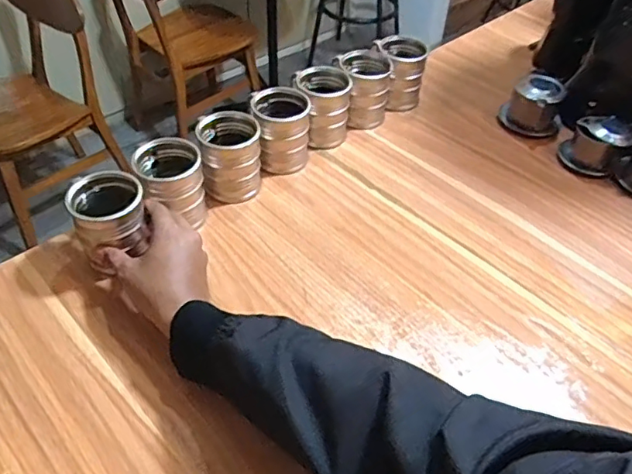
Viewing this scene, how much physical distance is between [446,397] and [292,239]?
325 mm

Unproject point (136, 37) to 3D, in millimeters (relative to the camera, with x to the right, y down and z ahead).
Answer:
(-733, -815, 2227)

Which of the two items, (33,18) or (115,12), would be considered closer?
(33,18)

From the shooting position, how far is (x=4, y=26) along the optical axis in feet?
6.528

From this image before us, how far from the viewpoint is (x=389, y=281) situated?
0.610m

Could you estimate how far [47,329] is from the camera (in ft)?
1.803

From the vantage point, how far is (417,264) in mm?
627

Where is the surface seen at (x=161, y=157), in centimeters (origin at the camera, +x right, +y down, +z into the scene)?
(-18.1, -9.3, 63.8)

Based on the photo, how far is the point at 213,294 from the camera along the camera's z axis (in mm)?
584

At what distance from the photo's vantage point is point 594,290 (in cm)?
61.6

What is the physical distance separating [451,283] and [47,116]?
1803mm

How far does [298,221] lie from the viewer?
667mm

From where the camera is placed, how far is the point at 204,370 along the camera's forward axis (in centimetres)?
46.9

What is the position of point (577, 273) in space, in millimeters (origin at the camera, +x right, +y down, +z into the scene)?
(302, 43, 630)

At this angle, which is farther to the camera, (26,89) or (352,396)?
(26,89)

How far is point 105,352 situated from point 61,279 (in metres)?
0.118

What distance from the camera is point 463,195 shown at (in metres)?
0.711

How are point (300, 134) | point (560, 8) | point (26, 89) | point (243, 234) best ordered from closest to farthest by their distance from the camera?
point (243, 234) < point (300, 134) < point (560, 8) < point (26, 89)

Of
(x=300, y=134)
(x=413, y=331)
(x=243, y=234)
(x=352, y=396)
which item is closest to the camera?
(x=352, y=396)

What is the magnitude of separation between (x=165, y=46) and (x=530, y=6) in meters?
1.368

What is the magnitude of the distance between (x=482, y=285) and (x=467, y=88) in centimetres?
41.8

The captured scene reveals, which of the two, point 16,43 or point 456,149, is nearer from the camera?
point 456,149

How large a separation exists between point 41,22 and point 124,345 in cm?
167.2
